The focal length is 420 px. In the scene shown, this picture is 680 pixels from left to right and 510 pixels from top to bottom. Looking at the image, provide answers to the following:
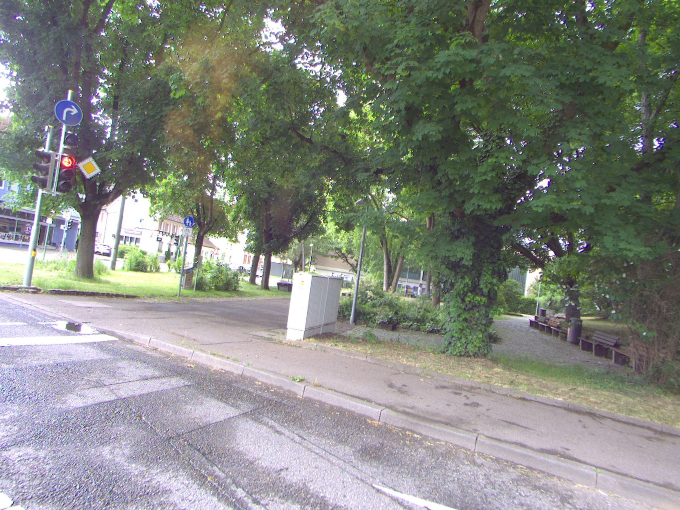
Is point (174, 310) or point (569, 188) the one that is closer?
point (569, 188)

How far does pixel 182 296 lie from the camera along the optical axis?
51.7 ft

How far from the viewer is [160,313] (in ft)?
34.4

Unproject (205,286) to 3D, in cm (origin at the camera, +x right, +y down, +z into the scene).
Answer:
(-622, 139, 1915)

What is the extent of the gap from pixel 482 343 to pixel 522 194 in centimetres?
291

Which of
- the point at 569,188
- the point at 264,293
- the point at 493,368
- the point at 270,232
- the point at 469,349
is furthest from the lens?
the point at 270,232

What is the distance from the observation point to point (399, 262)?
41.9m

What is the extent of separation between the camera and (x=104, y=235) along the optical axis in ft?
191

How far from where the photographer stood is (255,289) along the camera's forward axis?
1031 inches

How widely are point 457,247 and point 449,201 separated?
3.32ft

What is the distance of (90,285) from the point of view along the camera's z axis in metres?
14.1

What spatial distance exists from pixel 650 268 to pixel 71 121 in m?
12.6

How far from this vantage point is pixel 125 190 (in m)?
15.0

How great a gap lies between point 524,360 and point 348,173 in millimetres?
6126

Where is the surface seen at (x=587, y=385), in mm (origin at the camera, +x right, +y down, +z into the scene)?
(4575, 2332, 7814)

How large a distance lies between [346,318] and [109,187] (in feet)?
30.6

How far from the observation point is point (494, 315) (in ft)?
27.1

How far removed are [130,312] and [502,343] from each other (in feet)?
38.6

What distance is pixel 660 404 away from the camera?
6.74 meters

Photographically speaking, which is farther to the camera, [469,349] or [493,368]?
[469,349]

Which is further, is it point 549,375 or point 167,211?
point 167,211

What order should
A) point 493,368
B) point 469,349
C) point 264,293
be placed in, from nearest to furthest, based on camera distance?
point 493,368 → point 469,349 → point 264,293

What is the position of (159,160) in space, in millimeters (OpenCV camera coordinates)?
(-6040, -3052, 13990)
